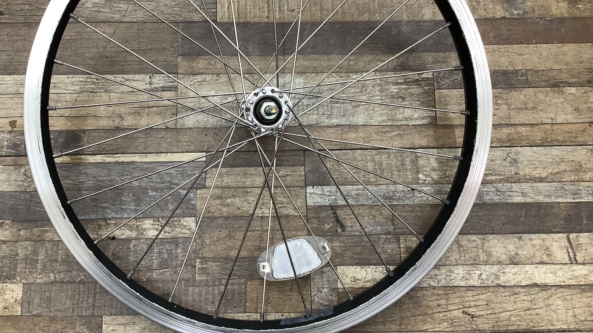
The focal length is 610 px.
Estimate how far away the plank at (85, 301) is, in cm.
59.9
